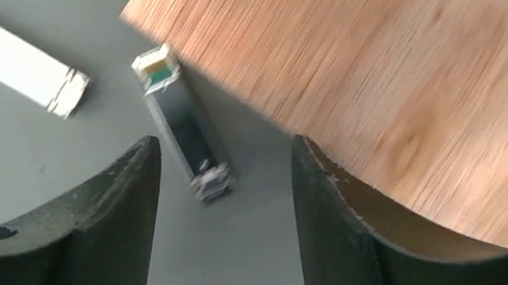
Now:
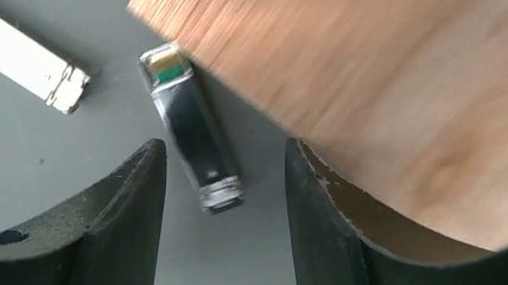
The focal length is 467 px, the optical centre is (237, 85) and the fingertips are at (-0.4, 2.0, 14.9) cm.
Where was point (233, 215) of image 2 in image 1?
[225, 205]
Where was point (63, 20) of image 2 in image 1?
[62, 35]
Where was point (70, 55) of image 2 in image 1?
[70, 63]
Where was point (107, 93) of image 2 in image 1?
[103, 98]
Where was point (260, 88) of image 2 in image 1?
[242, 80]
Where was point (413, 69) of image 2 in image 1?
[371, 56]
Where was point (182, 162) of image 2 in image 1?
[175, 158]
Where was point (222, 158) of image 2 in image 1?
[212, 149]
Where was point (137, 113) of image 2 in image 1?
[131, 115]
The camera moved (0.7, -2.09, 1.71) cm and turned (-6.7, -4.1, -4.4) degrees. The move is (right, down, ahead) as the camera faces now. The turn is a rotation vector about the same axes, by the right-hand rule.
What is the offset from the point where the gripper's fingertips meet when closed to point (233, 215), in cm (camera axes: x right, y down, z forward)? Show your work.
In image 1: (225, 205)
Lens distortion: small
Corrected for the turn = (225, 205) rotated by (6.7, 4.1, 4.4) degrees = (251, 148)
Disparity in y = 148 - 215 = -67 px
Pixels from centre = 148 - 85 = 63 px
Depth = (focal length × move down - pixels from centre × move ahead) / disparity = (467 × (-2.09) - 63 × 1.71) / (-67) = (-976.03 - 107.73) / (-67) = -1083.76 / (-67) = 16.2 cm
Right of the camera = (x - centre x) × depth / focal length = (233 - 237) × 16.2 / 467 = -0.1 cm
Down from the camera = (y - centre y) × depth / focal length = (215 - 85) × 16.2 / 467 = 4.5 cm
Offset = (right, down, depth) - fingertips = (-0.1, 4.5, 16.2) - (-0.4, 2.0, 14.9) = (0.3, 2.5, 1.3) cm
Between the fingers? no
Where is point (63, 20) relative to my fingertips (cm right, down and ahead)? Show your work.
In image 1: (62, 35)
Lens distortion: small
Corrected for the turn = (62, 35) rotated by (6.7, 4.1, 4.4) degrees = (102, -31)
Disparity in y = -31 - 20 = -51 px
Pixels from centre = -31 - 85 = -116 px
Depth = (focal length × move down - pixels from centre × move ahead) / disparity = (467 × (-2.09) - (-116) × 1.71) / (-51) = (-976.03 - (-198.36)) / (-51) = -777.67 / (-51) = 15.2 cm
Right of the camera = (x - centre x) × depth / focal length = (63 - 237) × 15.2 / 467 = -5.7 cm
Down from the camera = (y - centre y) × depth / focal length = (20 - 85) × 15.2 / 467 = -2.1 cm
Offset = (right, down, depth) - fingertips = (-5.7, -2.1, 15.2) - (-0.4, 2.0, 14.9) = (-5.3, -4.1, 0.3) cm
Between the fingers? no
